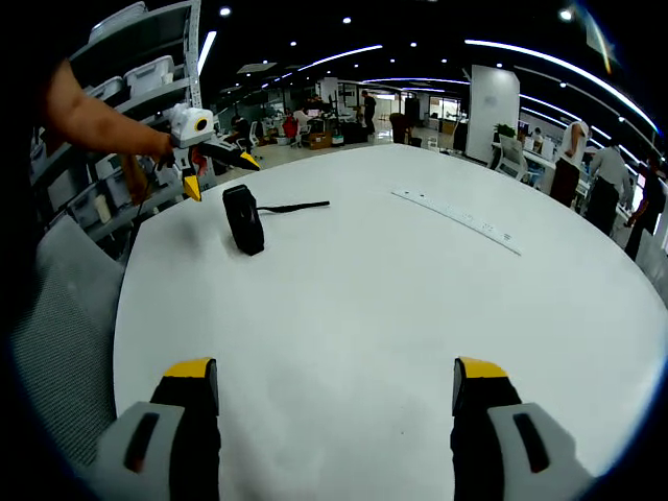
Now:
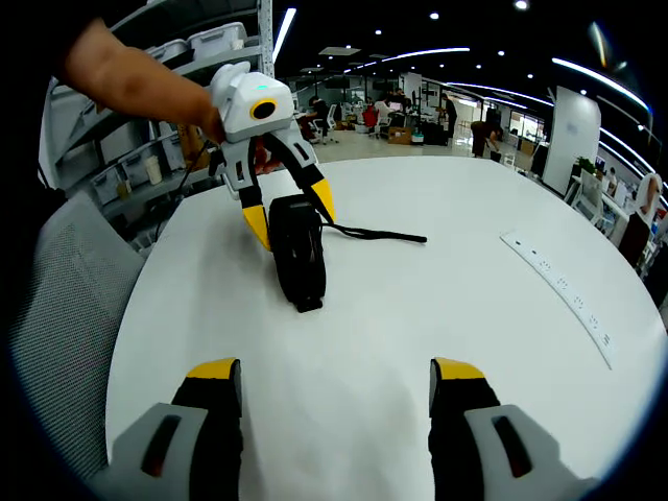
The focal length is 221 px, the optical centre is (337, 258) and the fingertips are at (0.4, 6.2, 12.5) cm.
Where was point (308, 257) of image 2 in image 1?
[249, 218]
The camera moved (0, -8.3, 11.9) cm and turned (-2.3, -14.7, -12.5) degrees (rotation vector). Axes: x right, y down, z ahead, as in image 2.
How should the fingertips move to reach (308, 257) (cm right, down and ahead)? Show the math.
Match in image 1: (249, 218)
Lens distortion: too large to triangulate
Estimated depth ≈ 18.8 cm
Right of the camera = (x - centre x) × depth / focal length = (308 - 337) × 18.8 / 221 = -2.5 cm
Down from the camera = (y - centre y) × depth / focal length = (257 - 258) × 18.8 / 221 = -0.1 cm
From the fingertips = (right, down, depth) - fingertips = (-2.5, -0.1, 18.8) - (0.4, 6.2, 12.5) = (-2.9, -6.3, 6.3) cm
Between the fingers? no
